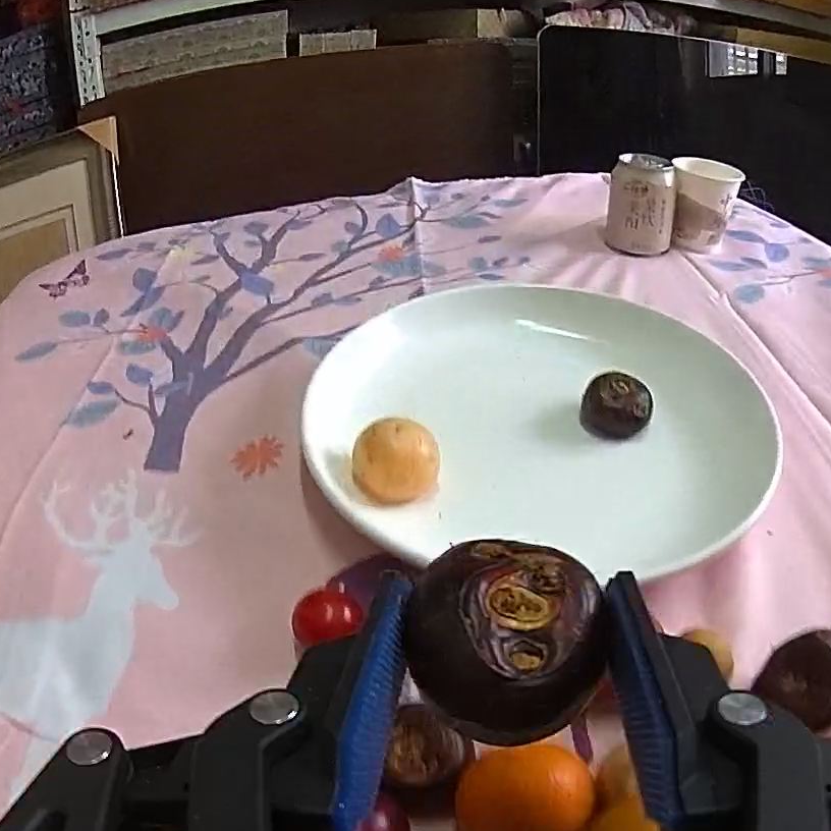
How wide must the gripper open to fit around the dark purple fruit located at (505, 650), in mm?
36

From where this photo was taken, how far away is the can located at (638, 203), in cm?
54.7

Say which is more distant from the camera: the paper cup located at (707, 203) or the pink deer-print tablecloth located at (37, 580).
paper cup

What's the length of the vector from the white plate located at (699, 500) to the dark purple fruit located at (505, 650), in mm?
233

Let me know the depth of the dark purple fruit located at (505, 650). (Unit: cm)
10.1

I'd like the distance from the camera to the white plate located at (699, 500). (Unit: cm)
31.2

